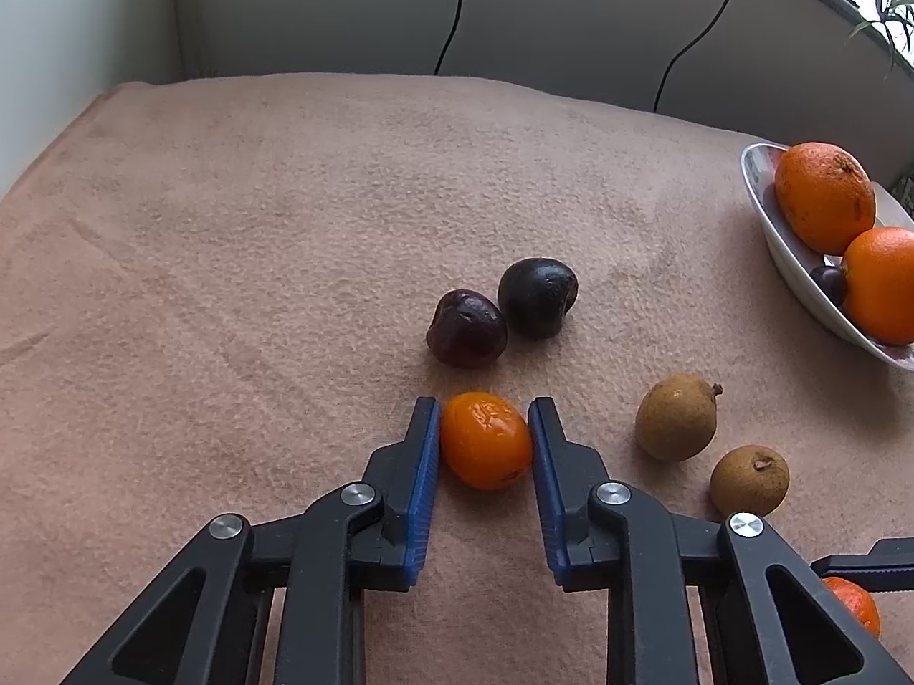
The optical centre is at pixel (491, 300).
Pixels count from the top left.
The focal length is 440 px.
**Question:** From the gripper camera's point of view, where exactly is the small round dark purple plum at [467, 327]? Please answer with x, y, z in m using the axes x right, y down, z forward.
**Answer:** -0.005, 0.009, 0.129

